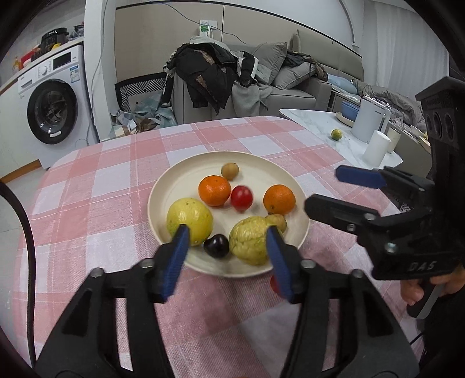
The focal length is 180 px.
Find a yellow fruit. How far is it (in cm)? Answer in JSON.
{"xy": [192, 218], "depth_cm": 15.8}
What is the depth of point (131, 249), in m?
0.172
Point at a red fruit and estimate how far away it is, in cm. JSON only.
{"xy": [241, 198], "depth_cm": 20.3}
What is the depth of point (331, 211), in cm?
10.6
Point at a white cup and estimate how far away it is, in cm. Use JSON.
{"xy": [376, 147], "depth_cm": 49.5}
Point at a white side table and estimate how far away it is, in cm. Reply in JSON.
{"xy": [314, 128], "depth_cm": 70.1}
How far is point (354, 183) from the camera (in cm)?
15.0
